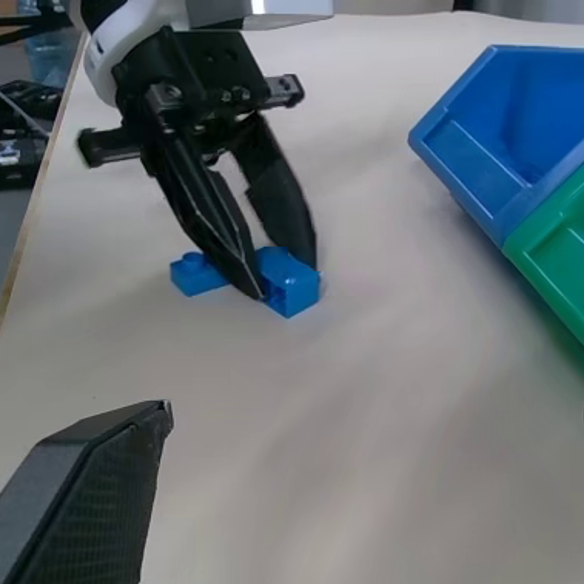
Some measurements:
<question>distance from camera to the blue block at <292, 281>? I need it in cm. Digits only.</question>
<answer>24.6</answer>
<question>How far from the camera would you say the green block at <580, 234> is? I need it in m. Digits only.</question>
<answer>0.235</answer>
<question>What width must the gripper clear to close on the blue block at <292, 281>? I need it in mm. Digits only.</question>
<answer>22</answer>
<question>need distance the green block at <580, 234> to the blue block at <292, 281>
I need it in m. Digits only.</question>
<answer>0.114</answer>
